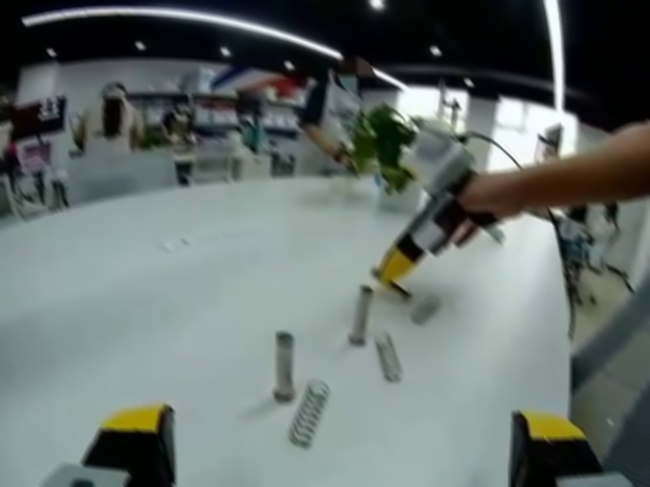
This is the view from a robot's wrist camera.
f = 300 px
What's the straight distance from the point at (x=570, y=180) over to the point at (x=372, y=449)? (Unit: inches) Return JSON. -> {"value_in": 12.8}
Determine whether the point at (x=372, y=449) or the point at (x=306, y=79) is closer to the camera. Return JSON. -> {"value": "point at (x=372, y=449)"}
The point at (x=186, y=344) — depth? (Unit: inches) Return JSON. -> {"value_in": 9.6}
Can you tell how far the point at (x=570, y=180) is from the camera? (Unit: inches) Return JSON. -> {"value_in": 9.4}
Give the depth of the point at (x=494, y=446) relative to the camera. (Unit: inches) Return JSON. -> {"value_in": 6.0}
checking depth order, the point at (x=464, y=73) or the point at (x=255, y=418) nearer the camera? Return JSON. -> {"value": "point at (x=255, y=418)"}
